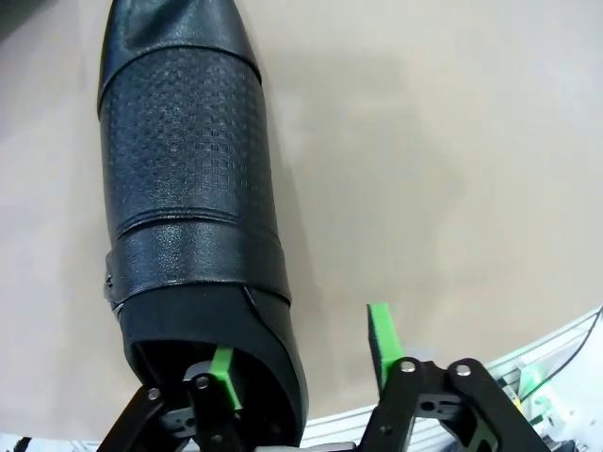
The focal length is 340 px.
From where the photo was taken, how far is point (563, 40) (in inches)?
6.20

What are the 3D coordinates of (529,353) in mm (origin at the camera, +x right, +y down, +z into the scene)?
(341, 184, 415)

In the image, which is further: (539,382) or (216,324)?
(539,382)

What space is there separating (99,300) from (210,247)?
0.490ft

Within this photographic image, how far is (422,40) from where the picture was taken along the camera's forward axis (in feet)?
0.529

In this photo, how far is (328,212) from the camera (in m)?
0.191

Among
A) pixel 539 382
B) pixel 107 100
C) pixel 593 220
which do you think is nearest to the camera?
pixel 107 100

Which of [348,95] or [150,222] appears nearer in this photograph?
[150,222]

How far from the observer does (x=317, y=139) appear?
178mm

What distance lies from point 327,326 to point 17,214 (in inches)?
9.08

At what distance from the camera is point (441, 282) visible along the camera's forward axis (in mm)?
211

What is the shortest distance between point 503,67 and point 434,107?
57mm

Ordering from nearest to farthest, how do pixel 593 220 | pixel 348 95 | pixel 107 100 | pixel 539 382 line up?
pixel 107 100 → pixel 348 95 → pixel 593 220 → pixel 539 382

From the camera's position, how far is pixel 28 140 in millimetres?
165

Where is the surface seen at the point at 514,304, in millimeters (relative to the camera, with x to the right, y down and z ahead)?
(161, 56, 222)

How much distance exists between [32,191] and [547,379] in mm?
670

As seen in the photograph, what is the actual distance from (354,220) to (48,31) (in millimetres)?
227

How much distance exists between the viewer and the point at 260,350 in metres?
0.107

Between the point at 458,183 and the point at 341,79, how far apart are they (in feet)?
0.299

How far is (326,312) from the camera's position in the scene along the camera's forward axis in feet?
0.700

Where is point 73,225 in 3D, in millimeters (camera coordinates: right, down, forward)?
(-147, -4, 186)

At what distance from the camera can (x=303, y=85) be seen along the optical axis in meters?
0.168
